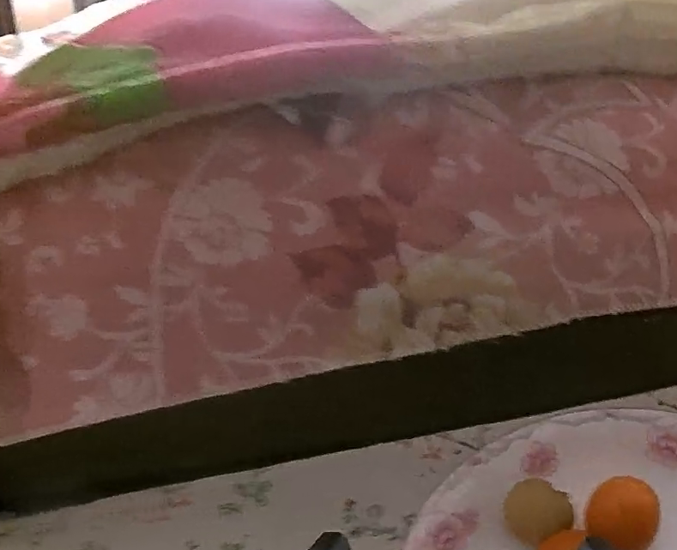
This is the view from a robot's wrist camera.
### Please tell me the depth of the spot at pixel (x=311, y=183) as seen from the camera.
Approximately 28.0cm.

### Please tell me the depth of the spot at pixel (x=585, y=166) as seen from the camera.
Approximately 28.3cm.

### Please tell me the depth of the spot at pixel (x=589, y=161) as seen from the camera.
Approximately 28.1cm.

